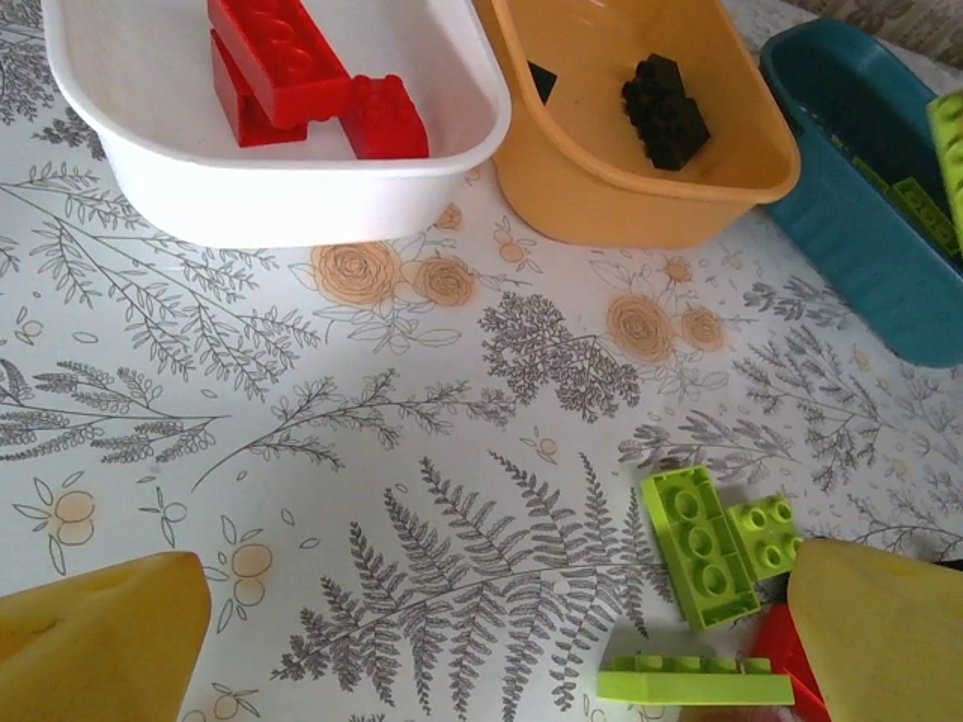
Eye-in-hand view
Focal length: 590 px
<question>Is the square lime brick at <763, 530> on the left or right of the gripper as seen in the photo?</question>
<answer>right</answer>
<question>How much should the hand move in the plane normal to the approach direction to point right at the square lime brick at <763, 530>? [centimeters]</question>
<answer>11.8 centimeters to the right; 10.4 centimeters down</answer>
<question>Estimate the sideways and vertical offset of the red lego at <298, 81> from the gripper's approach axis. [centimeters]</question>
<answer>7.4 centimeters to the left; 7.1 centimeters up</answer>
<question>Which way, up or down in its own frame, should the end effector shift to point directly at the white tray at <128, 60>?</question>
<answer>up</answer>
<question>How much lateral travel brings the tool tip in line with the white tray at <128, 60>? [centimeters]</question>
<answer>16.6 centimeters to the left</answer>
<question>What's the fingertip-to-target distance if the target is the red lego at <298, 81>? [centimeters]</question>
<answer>~20.4 centimeters</answer>
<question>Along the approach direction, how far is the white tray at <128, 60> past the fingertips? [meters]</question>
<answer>~0.227 meters</answer>
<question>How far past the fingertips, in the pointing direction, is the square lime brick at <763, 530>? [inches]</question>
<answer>~5.0 inches</answer>
